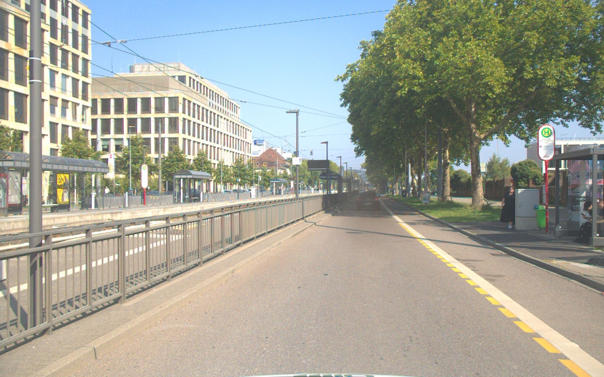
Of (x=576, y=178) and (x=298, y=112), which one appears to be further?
(x=298, y=112)

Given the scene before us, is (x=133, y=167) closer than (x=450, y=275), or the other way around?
(x=450, y=275)

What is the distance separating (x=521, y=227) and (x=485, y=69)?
309 inches

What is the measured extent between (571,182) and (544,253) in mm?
5463

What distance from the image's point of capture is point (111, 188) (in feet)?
248

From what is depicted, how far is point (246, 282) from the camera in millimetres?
8266

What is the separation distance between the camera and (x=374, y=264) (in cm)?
1059

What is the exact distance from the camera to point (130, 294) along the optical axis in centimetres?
636

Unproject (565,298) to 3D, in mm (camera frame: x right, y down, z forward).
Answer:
(3900, 1628, 7652)

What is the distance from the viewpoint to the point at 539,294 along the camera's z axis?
789 cm

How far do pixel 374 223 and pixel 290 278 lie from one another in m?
15.7

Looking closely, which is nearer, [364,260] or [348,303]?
[348,303]

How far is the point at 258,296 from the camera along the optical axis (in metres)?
7.27

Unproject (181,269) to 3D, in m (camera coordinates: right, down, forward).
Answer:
(-1.98, 1.27, 8.02)

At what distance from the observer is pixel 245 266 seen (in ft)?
31.2

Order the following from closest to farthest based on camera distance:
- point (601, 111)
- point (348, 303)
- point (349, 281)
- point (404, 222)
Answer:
point (348, 303) < point (349, 281) < point (404, 222) < point (601, 111)

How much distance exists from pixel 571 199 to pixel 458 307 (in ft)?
40.0

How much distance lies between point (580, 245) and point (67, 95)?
81141 millimetres

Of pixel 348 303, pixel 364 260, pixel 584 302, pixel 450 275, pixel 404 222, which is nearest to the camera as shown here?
pixel 348 303

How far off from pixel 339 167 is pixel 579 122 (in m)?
26.7

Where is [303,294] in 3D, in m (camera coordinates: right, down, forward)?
(-0.05, 1.52, 7.47)

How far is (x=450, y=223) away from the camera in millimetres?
23300

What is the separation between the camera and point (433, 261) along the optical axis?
449 inches
